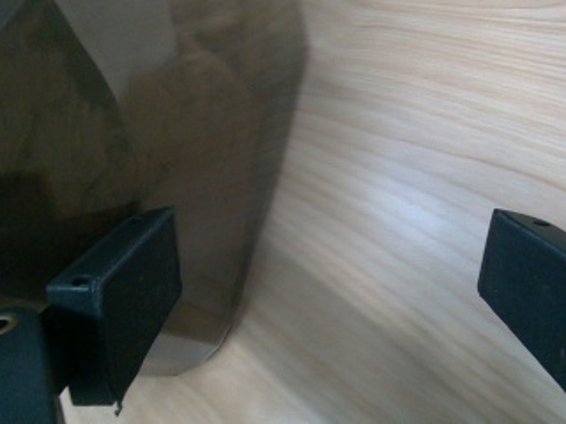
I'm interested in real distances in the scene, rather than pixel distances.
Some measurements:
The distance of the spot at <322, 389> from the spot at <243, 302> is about 4.6 cm.
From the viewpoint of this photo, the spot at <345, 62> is 20.3 cm away.
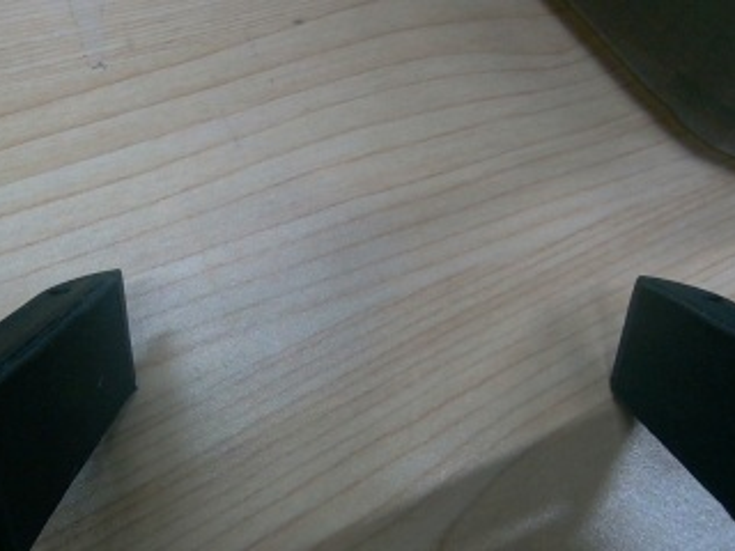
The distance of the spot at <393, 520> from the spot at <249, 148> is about 8.8 cm.
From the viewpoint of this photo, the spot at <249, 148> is 12.1 cm away.
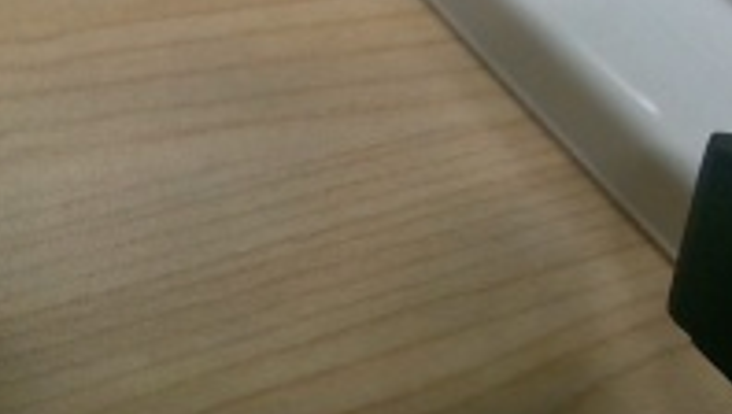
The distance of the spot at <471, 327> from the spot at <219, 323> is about 3.5 cm.
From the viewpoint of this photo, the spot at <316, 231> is 11.8 cm away.
